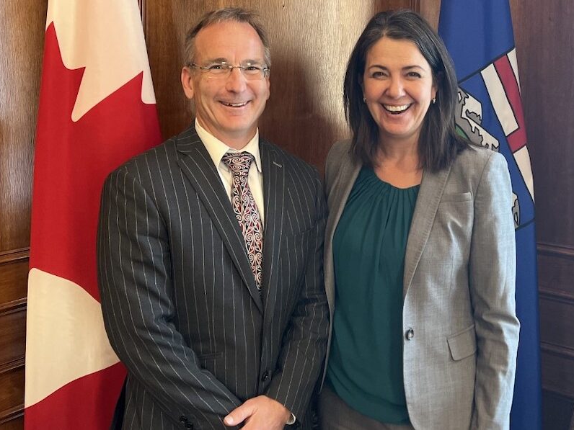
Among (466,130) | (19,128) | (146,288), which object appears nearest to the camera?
(146,288)

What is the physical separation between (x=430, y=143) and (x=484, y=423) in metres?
0.68

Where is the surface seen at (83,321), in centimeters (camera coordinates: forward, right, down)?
(175, -52, 27)

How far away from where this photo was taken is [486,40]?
2.09m

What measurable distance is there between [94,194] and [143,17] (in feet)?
1.76

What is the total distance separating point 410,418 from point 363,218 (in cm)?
49

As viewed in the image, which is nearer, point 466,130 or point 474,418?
point 474,418

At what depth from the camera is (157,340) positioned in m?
1.44

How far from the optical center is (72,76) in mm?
1682

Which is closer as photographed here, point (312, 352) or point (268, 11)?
point (312, 352)

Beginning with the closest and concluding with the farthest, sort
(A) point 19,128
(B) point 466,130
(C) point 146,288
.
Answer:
(C) point 146,288 → (A) point 19,128 → (B) point 466,130

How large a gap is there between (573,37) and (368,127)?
1.00 meters

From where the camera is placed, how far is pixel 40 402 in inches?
67.5

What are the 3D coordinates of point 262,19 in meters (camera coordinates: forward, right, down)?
(2.09, -0.07, -0.60)

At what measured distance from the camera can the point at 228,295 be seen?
152 centimetres

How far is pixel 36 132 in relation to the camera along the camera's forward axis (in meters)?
1.72

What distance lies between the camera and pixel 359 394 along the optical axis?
64.2 inches

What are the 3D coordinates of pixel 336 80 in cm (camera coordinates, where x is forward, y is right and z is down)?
(231, 17, -46)

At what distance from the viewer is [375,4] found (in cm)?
242

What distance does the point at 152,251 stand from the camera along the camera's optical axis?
1453 mm

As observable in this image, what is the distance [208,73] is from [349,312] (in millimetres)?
666

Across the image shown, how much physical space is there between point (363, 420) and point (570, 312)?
3.62ft

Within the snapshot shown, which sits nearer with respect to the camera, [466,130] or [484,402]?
[484,402]
